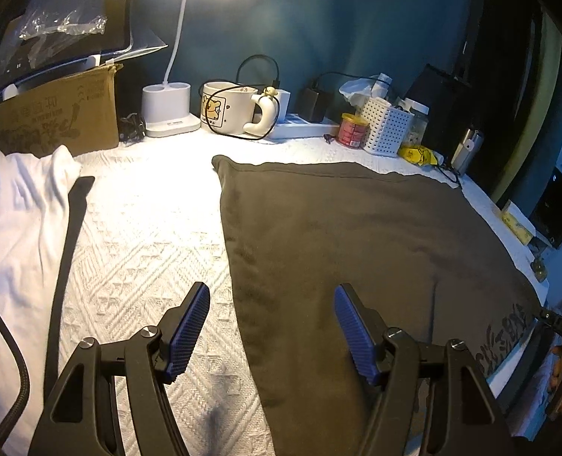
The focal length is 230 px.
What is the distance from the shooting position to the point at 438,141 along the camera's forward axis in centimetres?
63.9

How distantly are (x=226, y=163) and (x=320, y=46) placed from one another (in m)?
0.31

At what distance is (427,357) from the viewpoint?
0.06m

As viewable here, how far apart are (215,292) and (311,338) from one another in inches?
2.99

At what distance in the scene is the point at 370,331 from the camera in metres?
0.08

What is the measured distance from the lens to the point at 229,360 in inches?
5.03

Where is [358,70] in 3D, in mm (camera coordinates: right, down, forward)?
(164, -329, 382)

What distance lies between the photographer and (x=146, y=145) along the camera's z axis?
0.931 ft

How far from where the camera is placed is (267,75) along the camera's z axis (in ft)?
1.22

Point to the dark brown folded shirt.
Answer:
[349, 242]

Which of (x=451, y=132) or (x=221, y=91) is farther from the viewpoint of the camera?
(x=451, y=132)

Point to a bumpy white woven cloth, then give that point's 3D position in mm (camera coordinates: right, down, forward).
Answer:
(143, 220), at (-129, -7, 190)

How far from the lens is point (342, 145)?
0.45 meters

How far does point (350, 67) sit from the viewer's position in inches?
14.94

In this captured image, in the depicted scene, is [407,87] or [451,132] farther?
[451,132]

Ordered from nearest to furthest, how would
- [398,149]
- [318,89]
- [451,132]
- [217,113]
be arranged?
[217,113], [318,89], [398,149], [451,132]

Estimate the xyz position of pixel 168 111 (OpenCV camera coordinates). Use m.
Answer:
(-0.194, -0.205, 0.331)

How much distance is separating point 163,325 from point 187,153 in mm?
272

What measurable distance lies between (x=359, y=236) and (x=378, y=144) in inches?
11.93
